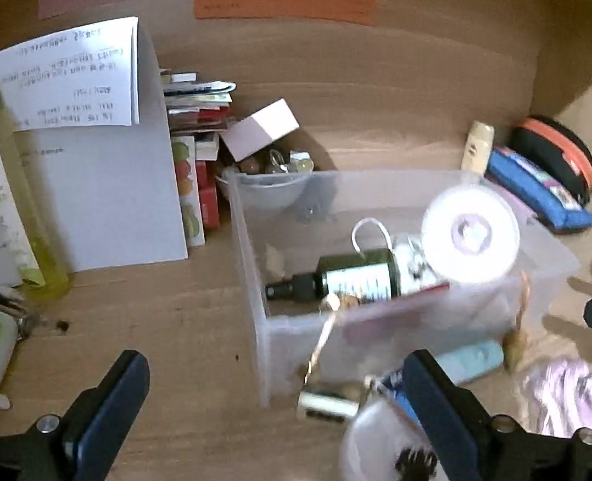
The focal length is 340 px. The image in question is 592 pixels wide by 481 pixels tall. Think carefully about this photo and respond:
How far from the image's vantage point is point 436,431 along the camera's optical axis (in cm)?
7.8

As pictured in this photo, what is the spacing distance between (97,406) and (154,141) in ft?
0.699

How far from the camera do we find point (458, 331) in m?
0.200

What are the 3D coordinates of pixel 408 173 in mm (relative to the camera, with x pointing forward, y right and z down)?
(303, 107, -64)

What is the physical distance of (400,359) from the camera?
0.666 ft

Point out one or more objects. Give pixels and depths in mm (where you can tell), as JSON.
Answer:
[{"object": "small white dish", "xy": [392, 461], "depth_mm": 134}, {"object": "dark green spray bottle", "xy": [353, 280], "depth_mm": 222}, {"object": "clear plastic bin", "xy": [255, 263]}, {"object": "round white tub", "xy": [469, 236], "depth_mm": 196}, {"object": "yellow-green bottle", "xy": [24, 214], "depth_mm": 202}]

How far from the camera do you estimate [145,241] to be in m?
0.282

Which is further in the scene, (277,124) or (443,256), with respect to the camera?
(277,124)

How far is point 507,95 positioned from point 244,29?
0.408 m

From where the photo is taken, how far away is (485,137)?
1.327ft

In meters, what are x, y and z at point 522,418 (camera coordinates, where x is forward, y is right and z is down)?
(0.173, 0.162, 0.120)

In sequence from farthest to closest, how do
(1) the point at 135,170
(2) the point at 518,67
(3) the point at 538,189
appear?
(2) the point at 518,67 > (3) the point at 538,189 > (1) the point at 135,170

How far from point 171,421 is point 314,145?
1.135ft

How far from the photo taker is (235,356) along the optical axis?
0.218 m

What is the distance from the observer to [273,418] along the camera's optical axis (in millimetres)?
182

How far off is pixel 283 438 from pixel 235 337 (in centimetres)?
8.4

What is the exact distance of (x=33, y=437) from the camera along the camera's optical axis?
5.1 centimetres

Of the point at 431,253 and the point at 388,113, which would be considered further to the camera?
the point at 388,113
